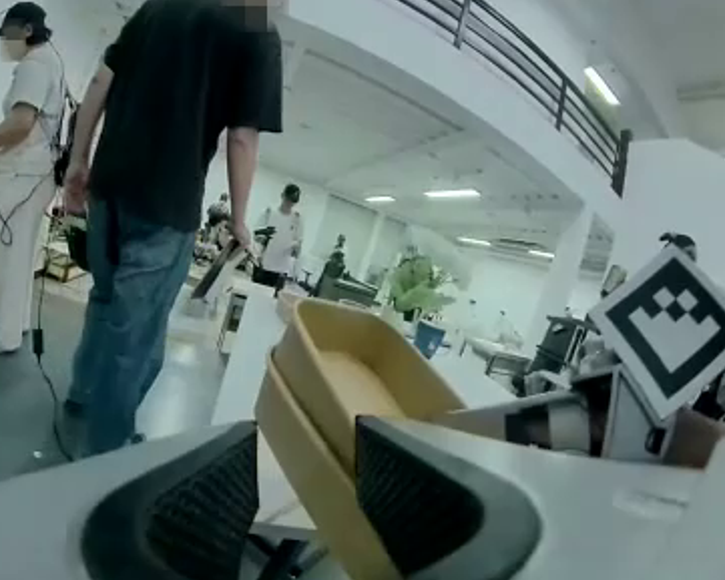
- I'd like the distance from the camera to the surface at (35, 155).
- About 735 millimetres.
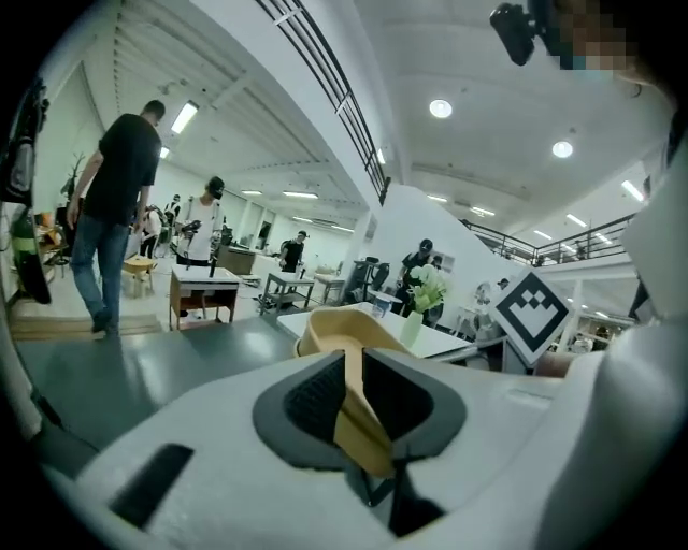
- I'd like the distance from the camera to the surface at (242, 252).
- About 3569 millimetres.
